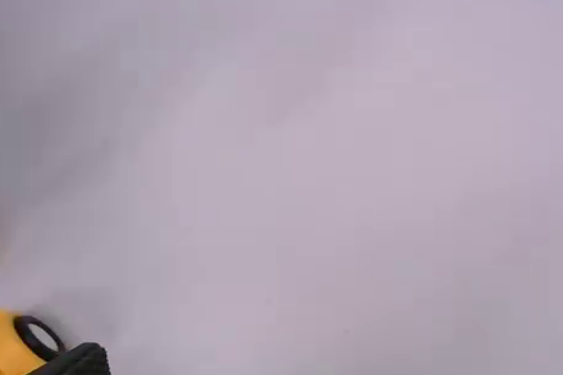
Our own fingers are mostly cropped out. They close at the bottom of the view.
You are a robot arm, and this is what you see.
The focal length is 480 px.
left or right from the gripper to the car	left
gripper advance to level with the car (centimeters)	7.4
